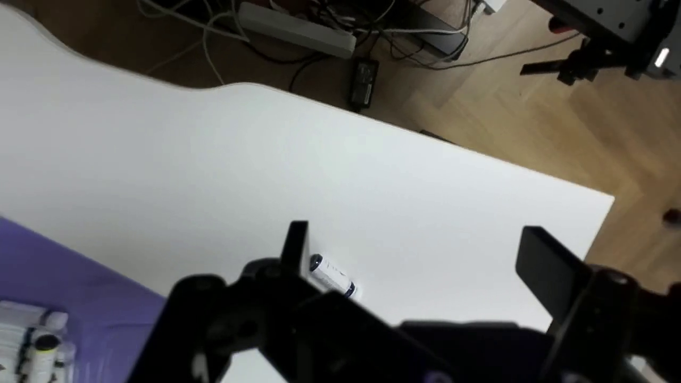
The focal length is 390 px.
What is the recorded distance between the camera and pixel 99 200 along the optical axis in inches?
17.97

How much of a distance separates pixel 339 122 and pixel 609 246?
1440mm

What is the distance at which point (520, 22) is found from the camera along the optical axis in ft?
3.916

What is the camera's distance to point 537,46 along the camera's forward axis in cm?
121.8

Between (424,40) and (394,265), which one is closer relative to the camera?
(394,265)

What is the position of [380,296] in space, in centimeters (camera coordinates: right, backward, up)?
(5.1, -52.1, -13.7)

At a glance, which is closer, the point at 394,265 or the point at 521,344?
the point at 521,344

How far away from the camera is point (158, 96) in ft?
1.405

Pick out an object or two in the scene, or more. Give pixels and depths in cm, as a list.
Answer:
- bench [415,202]: 48.7 cm

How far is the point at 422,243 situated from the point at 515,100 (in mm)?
957

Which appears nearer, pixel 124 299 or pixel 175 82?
pixel 124 299

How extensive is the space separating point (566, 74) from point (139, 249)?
589 millimetres

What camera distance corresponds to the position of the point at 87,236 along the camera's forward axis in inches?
18.41

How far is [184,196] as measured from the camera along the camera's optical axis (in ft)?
1.518

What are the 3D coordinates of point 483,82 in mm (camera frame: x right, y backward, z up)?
(448, -1236, 351)

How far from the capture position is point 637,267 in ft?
4.895

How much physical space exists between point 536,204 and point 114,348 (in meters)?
0.577

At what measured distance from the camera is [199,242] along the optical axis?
481 millimetres
